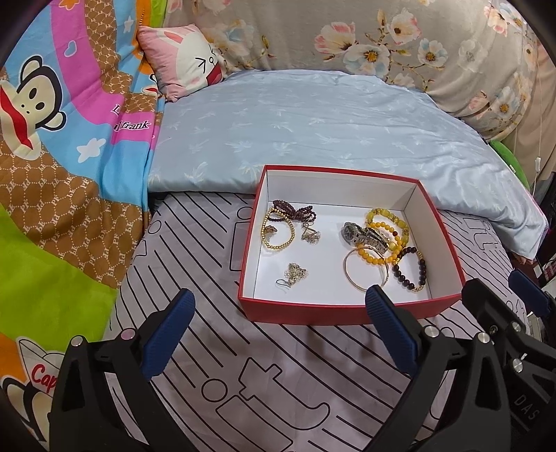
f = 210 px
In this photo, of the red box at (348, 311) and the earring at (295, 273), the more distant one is the earring.
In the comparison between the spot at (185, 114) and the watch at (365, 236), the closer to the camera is the watch at (365, 236).
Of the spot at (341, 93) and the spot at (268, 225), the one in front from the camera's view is the spot at (268, 225).
